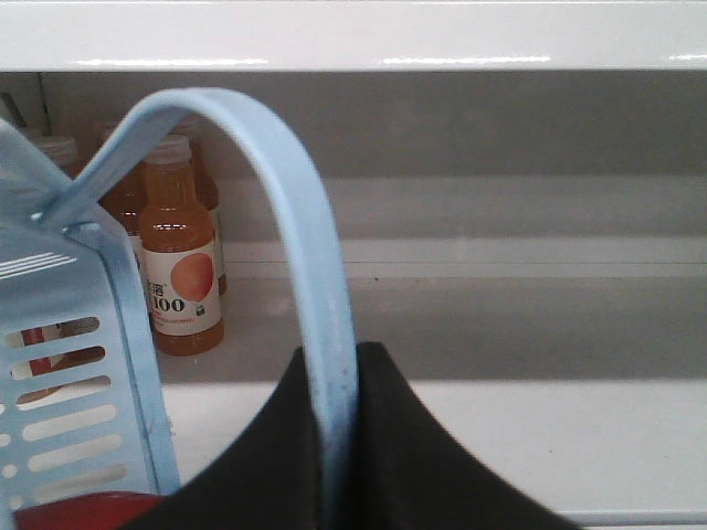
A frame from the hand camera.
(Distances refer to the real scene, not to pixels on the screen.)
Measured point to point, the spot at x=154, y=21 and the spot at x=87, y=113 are 0.445 metres apart.
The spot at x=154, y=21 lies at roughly 0.222 metres from the camera.
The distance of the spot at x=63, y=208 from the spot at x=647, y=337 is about 0.542 metres.
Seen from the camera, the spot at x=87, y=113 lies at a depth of 0.615 metres.
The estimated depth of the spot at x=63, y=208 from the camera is 0.201 metres.
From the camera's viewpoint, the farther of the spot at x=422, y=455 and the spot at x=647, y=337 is the spot at x=647, y=337.
